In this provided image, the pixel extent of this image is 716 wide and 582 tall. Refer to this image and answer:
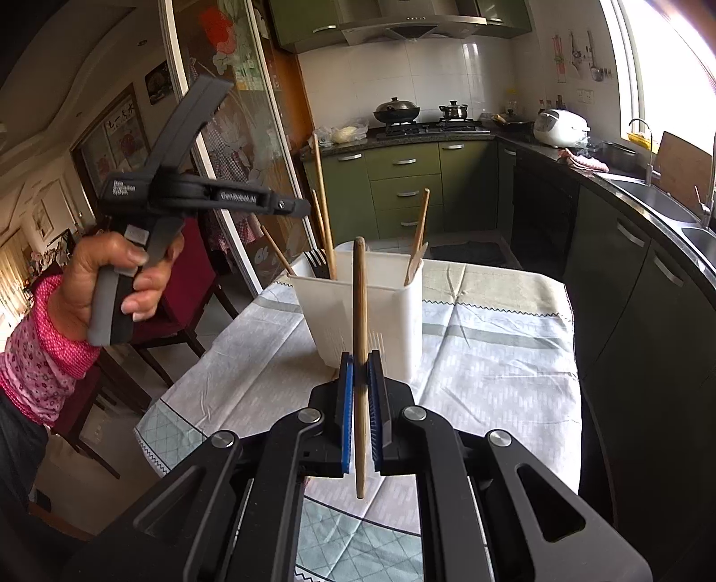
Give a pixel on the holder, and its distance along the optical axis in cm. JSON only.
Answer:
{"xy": [394, 323], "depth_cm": 27.3}

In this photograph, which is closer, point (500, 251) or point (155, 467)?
point (155, 467)

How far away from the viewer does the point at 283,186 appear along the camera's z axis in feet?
4.621

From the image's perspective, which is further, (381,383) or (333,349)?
(333,349)

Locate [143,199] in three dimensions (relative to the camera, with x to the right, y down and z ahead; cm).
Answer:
(-13.4, -6.1, 12.9)

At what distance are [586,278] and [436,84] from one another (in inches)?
70.41

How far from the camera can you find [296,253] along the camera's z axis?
5.065 ft

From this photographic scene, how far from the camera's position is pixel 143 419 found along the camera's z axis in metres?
0.354

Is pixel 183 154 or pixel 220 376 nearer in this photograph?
pixel 183 154

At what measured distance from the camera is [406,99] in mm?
1718

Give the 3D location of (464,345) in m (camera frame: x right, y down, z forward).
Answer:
(0.156, 0.072, 0.368)

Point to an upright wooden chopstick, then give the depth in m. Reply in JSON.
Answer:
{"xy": [359, 296], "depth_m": 0.144}

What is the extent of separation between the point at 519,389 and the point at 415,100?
2.179 m

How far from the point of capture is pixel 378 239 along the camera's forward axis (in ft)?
6.488

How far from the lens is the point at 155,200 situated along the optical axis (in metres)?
0.135

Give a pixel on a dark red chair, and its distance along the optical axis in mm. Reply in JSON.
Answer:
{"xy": [179, 296], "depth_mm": 1027}

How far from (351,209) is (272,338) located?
5.017 ft

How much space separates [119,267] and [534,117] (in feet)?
7.341

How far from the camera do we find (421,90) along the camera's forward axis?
1.655 metres

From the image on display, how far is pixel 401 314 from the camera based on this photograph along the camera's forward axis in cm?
26.3
